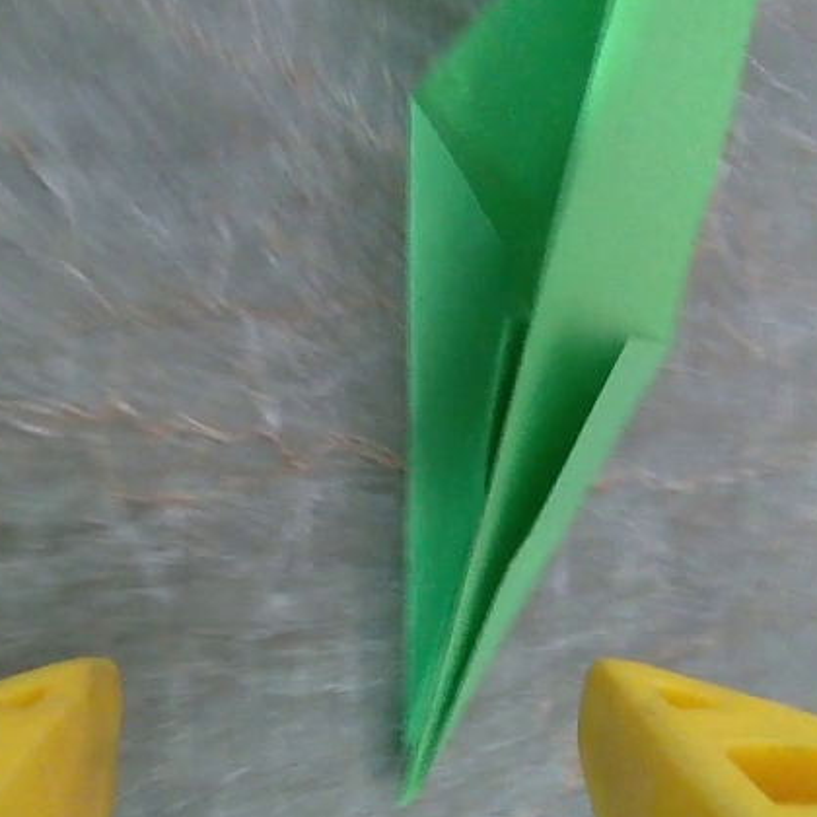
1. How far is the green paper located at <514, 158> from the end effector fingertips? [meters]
about 0.105 m
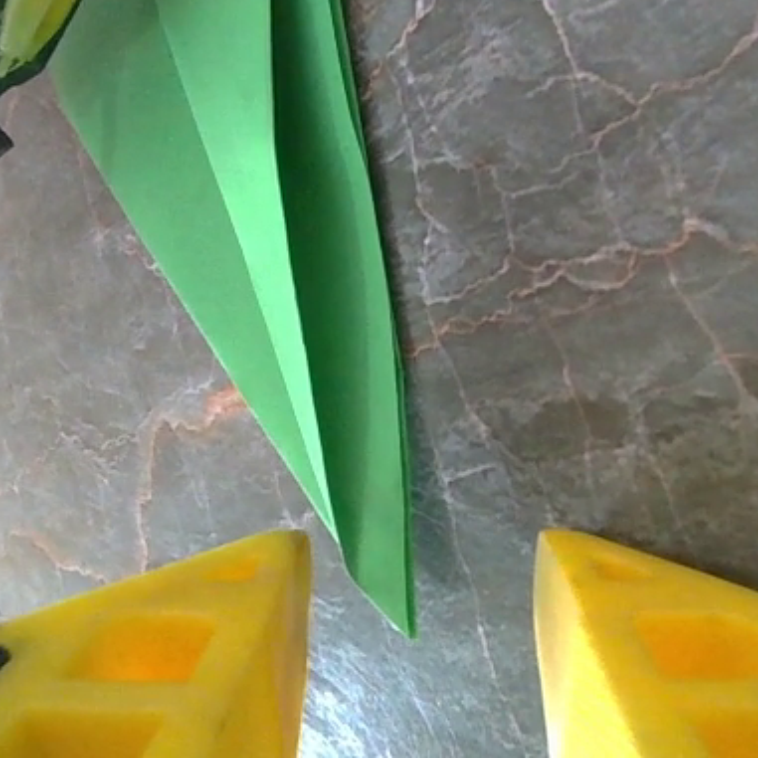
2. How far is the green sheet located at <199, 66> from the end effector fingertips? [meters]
about 0.083 m
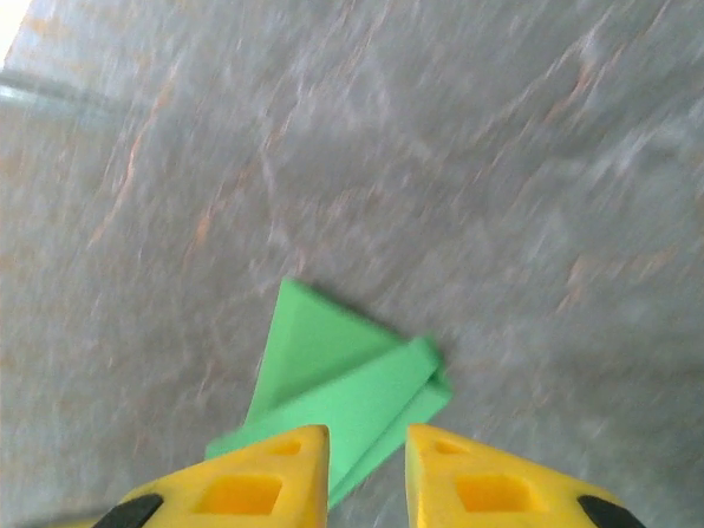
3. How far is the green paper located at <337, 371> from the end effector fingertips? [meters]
about 0.075 m
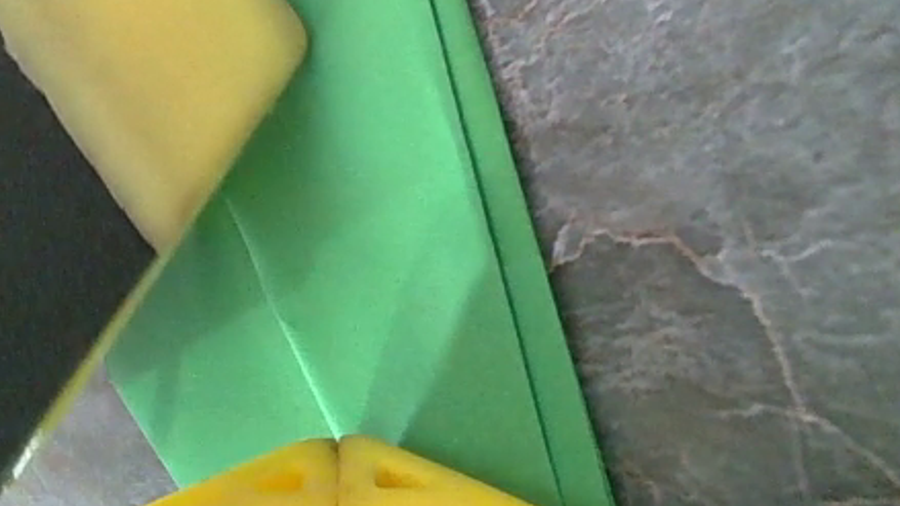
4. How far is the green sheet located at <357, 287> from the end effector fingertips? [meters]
about 0.022 m
